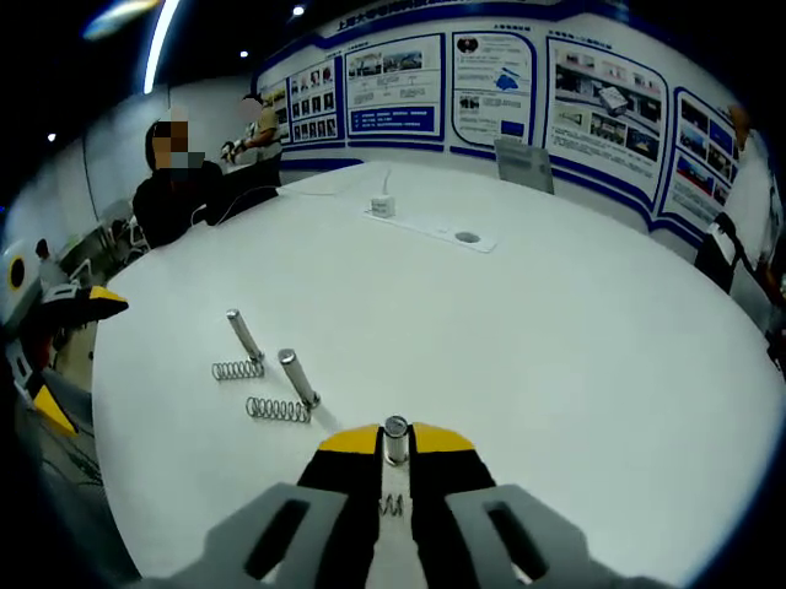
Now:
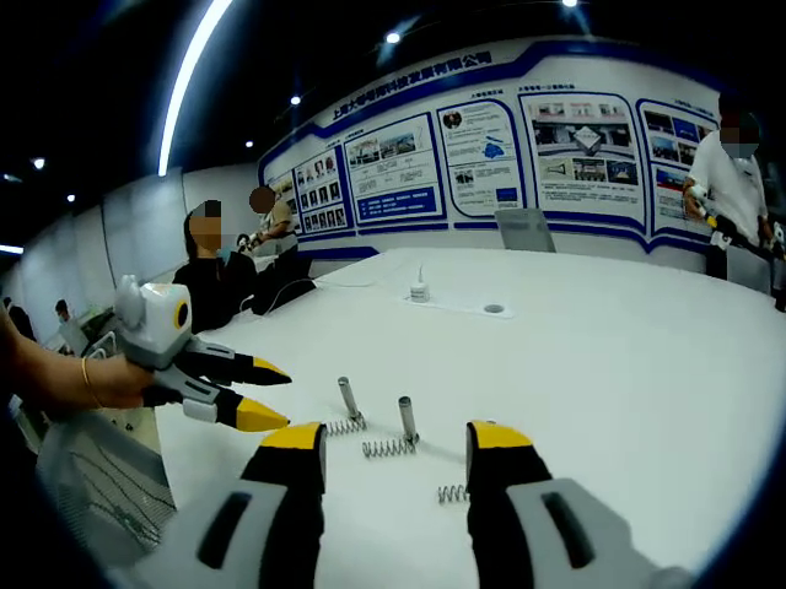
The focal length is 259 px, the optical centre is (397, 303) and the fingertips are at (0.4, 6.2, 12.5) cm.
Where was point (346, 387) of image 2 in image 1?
[237, 321]
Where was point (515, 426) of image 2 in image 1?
[456, 425]
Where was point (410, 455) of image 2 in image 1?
[303, 424]
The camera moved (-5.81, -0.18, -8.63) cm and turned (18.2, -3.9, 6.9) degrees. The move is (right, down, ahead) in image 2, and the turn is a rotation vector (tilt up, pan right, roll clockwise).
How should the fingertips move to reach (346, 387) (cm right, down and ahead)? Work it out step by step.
Same point in image 1: (237, 321)
Lens distortion: too large to triangulate
Depth by eye ~ 25.9 cm
Right of the camera ~ -5.4 cm
Down from the camera ~ 8.9 cm
Offset = (right, down, depth) - fingertips = (-5.4, 8.9, 25.9) - (0.4, 6.2, 12.5) = (-5.8, 2.7, 13.4) cm
Would closing now pinch that exact spot? no
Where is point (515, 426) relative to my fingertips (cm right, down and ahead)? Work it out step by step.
Same point in image 1: (456, 425)
Lens distortion: too large to triangulate
Depth by eye ~ 22.9 cm
Right of the camera ~ 12.3 cm
Down from the camera ~ 12.9 cm
Offset = (right, down, depth) - fingertips = (12.3, 12.9, 22.9) - (0.4, 6.2, 12.5) = (11.9, 6.7, 10.4) cm
Would closing now pinch that exact spot? no
